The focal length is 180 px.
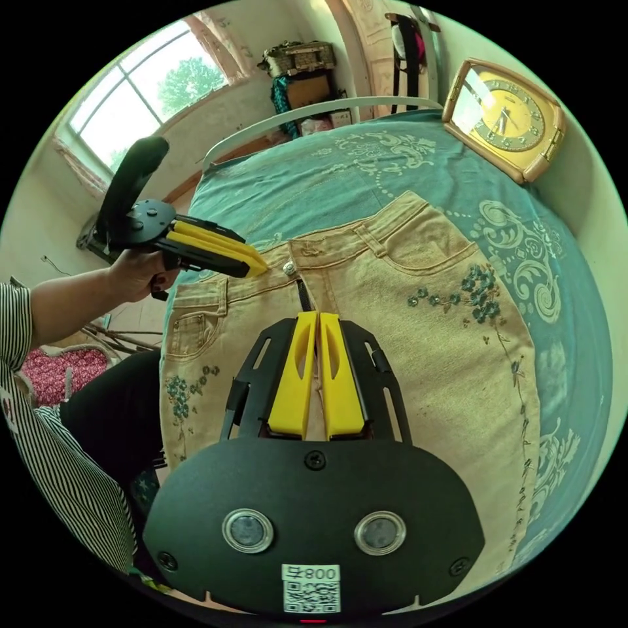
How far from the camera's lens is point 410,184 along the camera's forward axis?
0.798 feet

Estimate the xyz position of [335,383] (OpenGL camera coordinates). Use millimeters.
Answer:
(9, -26, -75)

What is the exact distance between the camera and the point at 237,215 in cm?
30.4

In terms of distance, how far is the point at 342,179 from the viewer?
0.278 metres

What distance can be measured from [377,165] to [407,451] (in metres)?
0.430

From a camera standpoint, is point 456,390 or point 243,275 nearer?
point 456,390

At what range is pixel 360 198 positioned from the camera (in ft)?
0.827

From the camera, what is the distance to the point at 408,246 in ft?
0.622

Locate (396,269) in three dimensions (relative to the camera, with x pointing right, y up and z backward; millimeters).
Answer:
(90, 58, -189)

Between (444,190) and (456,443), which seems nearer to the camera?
(456,443)

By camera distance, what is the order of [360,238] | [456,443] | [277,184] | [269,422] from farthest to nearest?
[277,184] > [360,238] > [456,443] > [269,422]

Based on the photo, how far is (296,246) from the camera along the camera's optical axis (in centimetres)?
22.7

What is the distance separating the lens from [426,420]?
0.459ft

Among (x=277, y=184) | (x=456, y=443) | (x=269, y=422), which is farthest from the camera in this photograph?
(x=277, y=184)

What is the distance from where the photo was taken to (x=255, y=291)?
0.717 ft

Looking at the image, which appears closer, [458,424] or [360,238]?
[458,424]

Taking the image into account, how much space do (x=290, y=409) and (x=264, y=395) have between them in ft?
0.039

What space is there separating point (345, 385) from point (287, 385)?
24 mm

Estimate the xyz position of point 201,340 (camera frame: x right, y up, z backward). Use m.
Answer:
(-0.152, -0.025, -0.216)

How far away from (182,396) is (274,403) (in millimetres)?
217

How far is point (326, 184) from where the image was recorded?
0.281 m

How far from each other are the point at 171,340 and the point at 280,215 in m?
0.263

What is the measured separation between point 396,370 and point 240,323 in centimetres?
17.9
